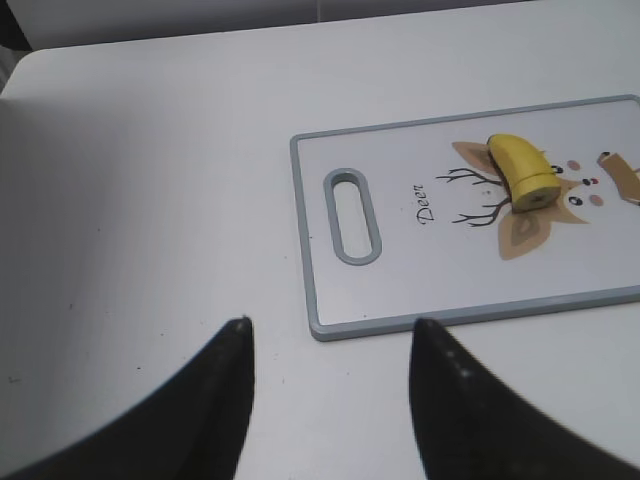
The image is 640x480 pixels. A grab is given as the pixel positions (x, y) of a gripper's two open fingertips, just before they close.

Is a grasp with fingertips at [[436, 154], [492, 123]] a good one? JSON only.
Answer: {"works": false, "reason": "misses"}

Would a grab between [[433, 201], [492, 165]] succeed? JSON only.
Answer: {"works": false, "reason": "finger_hits_object"}

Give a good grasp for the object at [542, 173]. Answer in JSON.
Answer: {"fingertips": [[474, 174], [563, 173]]}

